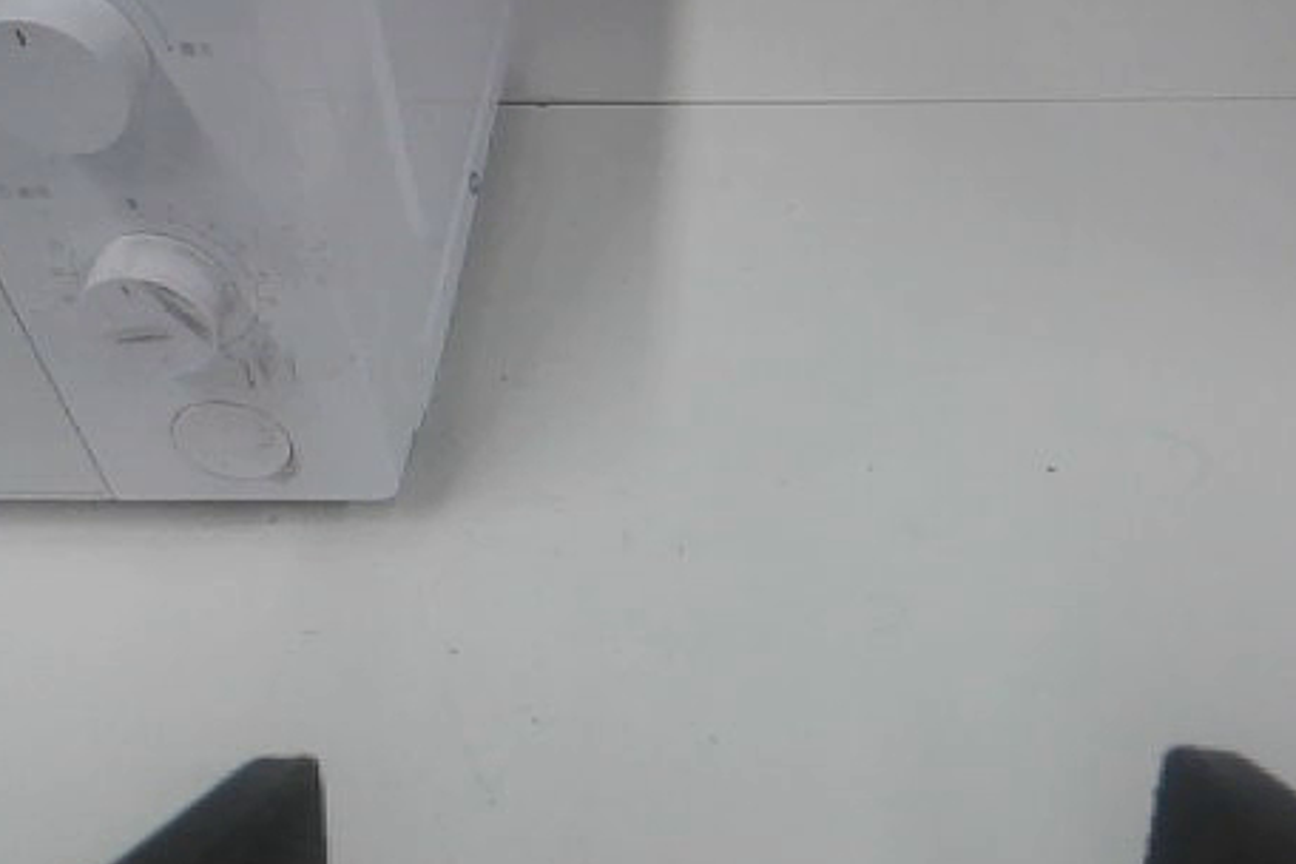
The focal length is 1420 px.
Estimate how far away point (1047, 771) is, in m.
0.417
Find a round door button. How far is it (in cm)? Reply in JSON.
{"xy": [234, 441], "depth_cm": 44.3}
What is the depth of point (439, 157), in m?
0.507
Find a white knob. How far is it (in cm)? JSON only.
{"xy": [63, 63], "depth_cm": 32.2}
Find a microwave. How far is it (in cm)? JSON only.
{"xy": [163, 106], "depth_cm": 34.9}
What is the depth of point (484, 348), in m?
0.537
